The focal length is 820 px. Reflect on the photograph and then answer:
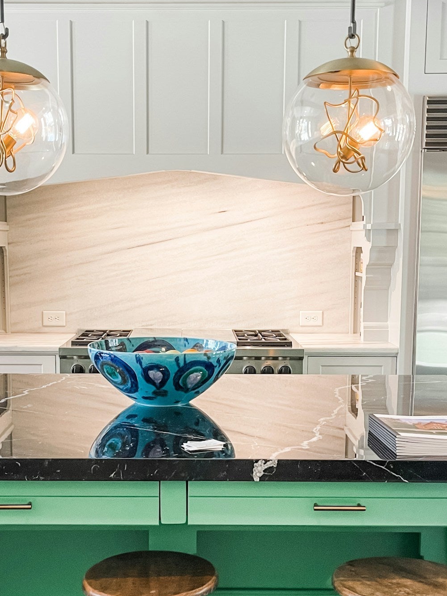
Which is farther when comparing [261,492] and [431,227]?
[431,227]

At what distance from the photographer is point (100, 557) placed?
2.16 meters

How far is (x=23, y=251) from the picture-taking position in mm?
4517

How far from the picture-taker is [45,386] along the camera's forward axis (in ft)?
8.55

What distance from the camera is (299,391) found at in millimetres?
2574

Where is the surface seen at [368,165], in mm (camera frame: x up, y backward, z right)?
(338, -2165, 371)

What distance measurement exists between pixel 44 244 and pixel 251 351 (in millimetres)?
1407

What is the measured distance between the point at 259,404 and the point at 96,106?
223 cm

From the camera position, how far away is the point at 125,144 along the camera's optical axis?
408cm

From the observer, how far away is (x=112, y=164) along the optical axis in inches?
161

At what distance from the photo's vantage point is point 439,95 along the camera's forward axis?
13.0 ft

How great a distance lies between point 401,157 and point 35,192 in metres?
2.73

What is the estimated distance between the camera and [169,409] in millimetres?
2237

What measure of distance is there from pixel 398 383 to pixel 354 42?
114 cm

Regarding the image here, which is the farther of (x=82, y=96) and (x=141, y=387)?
(x=82, y=96)

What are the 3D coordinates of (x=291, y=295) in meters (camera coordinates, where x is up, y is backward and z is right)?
(0.01, -4.62, 0.38)

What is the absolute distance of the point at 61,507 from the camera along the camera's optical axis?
1.89 meters

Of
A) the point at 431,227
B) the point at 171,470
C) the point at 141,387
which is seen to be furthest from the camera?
the point at 431,227

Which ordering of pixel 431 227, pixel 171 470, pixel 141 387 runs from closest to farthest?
pixel 171 470
pixel 141 387
pixel 431 227

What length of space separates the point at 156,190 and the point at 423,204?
1.46 metres

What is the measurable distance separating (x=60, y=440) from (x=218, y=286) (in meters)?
2.73

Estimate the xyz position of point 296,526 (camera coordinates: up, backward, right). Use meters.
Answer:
(-0.58, -2.06, 0.19)
